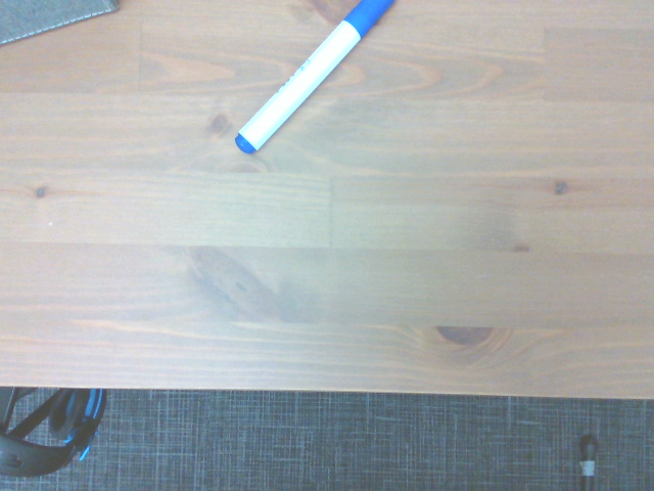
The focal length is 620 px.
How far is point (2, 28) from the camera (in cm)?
36.4
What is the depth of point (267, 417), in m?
1.048
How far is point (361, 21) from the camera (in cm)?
36.9
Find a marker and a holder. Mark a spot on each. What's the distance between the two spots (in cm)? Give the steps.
Marker: pixel (307, 77), depth: about 36.7 cm
Holder: pixel (51, 15), depth: about 36.7 cm
Difference in the image plane: about 15.4 cm
Depth difference = 36.7 - 36.7 = 0.0 cm
Total distance = sqrt(difference in the image plane^2 + depth difference^2) = sqrt(15.4^2 + 0.0^2) = 15.4 cm
